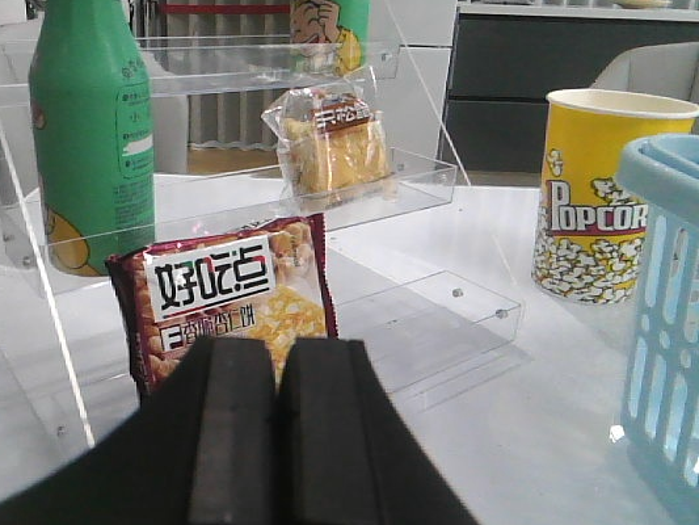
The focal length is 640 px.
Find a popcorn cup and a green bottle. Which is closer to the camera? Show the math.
Popcorn cup: at (601, 193), depth ≈ 54.4 cm
Green bottle: at (93, 109), depth ≈ 34.4 cm
Compare the depths: 34.4 < 54.4
Answer: green bottle
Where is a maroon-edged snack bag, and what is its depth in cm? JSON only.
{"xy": [228, 298], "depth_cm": 37.1}
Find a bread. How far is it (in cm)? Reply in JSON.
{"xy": [339, 148], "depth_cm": 47.9}
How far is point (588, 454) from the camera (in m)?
0.401
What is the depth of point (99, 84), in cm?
34.0
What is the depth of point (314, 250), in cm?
41.2
